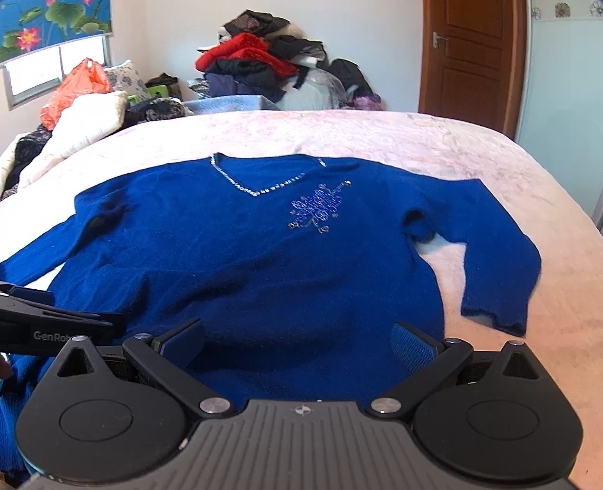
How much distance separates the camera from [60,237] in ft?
1.02

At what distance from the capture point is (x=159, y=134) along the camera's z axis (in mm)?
658

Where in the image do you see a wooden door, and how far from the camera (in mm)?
[473, 54], 1715 mm

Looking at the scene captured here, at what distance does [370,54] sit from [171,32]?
1.98m

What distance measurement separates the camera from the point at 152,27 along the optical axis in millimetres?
2098

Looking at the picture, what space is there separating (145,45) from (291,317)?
134.12 inches

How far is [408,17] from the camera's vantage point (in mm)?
1726

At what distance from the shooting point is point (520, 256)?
23.9 cm

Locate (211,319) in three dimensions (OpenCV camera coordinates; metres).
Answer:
(-0.068, 0.056, 0.207)

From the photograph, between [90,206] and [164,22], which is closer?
[90,206]

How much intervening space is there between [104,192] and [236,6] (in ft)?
8.50

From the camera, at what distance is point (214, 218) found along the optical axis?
321 millimetres

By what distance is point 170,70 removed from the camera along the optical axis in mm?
2401

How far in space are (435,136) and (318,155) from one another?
29.8 centimetres

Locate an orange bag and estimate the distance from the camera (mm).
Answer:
(77, 89), 852 mm

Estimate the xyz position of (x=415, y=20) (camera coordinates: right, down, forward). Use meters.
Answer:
(0.943, -1.869, 1.721)

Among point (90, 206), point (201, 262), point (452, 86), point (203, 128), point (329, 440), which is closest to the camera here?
point (329, 440)

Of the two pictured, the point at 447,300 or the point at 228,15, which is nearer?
the point at 447,300

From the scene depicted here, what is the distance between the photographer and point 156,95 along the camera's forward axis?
2.22 m
